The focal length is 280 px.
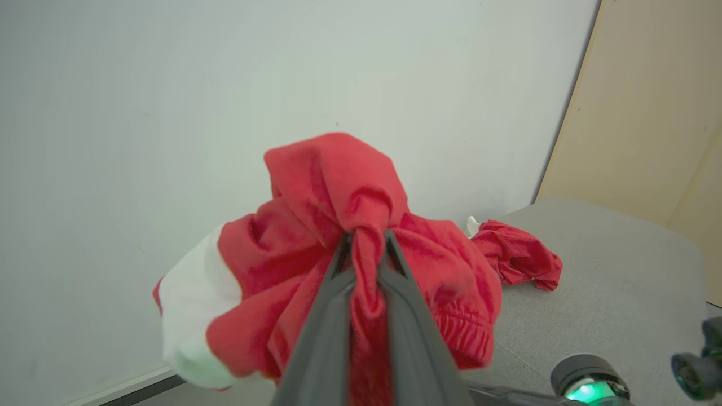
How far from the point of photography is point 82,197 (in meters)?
0.415

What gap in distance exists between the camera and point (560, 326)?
1.463 feet

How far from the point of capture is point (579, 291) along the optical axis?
515 millimetres

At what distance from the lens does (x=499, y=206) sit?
1.387 meters

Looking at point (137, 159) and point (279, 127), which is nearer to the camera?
point (137, 159)

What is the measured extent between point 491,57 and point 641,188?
1.021 metres

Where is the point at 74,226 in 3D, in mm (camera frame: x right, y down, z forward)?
(-465, 18, 422)

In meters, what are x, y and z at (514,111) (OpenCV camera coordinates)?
(0.649, -0.439, 1.148)

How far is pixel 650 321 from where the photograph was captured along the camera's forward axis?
0.450 metres

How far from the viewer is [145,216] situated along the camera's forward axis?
0.481 meters

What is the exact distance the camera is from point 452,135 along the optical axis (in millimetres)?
944

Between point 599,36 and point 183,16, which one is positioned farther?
point 599,36

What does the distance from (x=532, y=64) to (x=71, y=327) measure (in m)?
1.612

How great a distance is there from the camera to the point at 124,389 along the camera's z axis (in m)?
0.552

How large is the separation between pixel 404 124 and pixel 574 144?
1216 millimetres

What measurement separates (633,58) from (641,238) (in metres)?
1.005

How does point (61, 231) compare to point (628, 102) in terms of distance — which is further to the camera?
point (628, 102)
